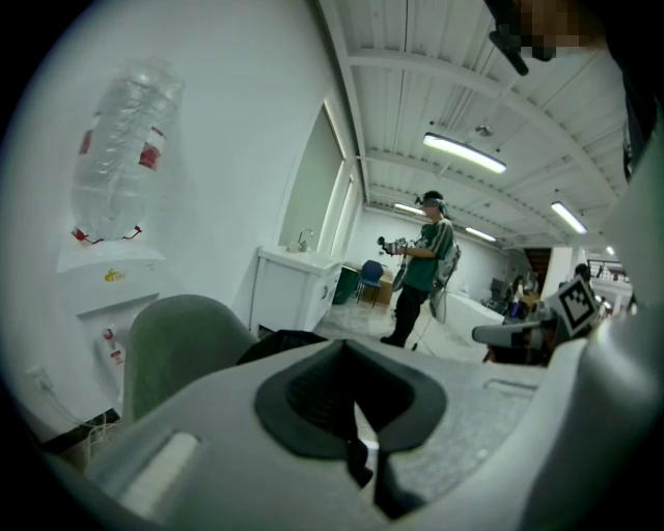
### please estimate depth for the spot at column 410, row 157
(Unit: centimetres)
That's 260.3 centimetres.

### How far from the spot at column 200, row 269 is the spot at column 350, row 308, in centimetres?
222.5 centimetres

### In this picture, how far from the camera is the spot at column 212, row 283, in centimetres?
Roughly 75.8 centimetres from the viewpoint.

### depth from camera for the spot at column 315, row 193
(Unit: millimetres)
That's 2097 millimetres.

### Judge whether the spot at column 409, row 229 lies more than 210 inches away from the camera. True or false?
false

